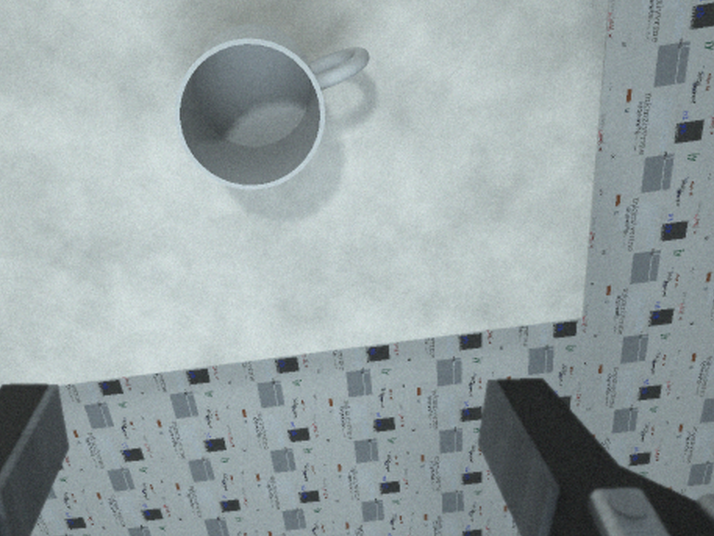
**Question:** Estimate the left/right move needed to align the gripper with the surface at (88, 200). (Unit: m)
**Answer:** Left 0.146 metres

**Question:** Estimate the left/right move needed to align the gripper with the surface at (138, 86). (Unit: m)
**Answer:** Left 0.097 metres

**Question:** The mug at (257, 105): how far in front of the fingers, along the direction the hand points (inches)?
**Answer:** 15.0 inches

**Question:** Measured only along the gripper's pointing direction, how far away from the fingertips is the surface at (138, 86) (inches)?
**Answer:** 15.1 inches

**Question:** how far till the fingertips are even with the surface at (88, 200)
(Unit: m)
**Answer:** 0.387 metres

